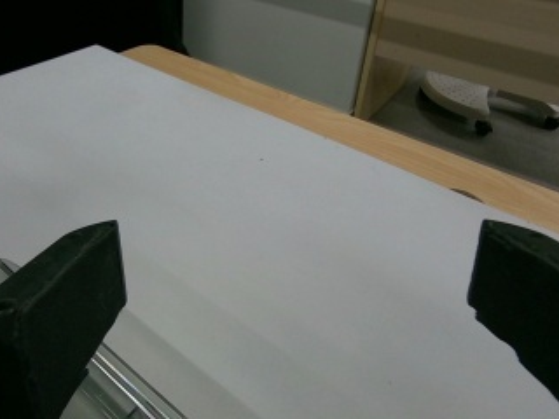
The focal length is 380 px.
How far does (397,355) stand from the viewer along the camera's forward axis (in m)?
0.23

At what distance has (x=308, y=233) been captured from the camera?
0.30 meters

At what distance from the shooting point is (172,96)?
0.46 metres

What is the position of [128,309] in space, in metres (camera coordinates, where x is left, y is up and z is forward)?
(0.098, -0.065, 0.242)

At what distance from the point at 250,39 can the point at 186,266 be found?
1469mm

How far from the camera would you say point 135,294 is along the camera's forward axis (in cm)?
25.1

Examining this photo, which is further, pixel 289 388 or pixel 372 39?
pixel 372 39

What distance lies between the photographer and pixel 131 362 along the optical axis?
0.714ft

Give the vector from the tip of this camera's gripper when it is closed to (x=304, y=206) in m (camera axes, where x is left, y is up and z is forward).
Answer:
(-0.017, 0.009, 0.213)

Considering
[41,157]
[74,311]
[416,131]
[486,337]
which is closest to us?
[74,311]

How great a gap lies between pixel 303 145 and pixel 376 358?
22.9 cm

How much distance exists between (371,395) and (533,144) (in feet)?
5.60

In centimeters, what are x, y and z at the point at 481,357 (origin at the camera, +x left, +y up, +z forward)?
(-12.3, -9.0, 23.6)

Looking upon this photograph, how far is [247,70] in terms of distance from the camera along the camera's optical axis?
163.7cm

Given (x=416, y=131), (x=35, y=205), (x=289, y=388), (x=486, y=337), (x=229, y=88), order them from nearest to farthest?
(x=289, y=388) → (x=486, y=337) → (x=35, y=205) → (x=229, y=88) → (x=416, y=131)

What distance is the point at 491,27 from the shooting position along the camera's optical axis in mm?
1164

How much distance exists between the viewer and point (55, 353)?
0.205ft

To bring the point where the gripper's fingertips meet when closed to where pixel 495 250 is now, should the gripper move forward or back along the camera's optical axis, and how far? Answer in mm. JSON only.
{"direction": "back", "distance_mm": 29}

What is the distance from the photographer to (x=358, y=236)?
0.30 metres

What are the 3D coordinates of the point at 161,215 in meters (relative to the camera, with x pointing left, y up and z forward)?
(0.097, -0.005, 0.308)

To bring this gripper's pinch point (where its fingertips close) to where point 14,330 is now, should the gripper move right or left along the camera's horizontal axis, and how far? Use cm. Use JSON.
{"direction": "left", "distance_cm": 4.3}

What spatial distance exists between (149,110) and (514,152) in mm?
1518

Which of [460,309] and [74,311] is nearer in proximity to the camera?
[74,311]

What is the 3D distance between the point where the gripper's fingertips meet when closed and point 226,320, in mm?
150

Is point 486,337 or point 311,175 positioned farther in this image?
point 311,175

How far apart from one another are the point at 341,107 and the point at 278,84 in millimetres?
287

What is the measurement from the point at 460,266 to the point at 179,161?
259 millimetres
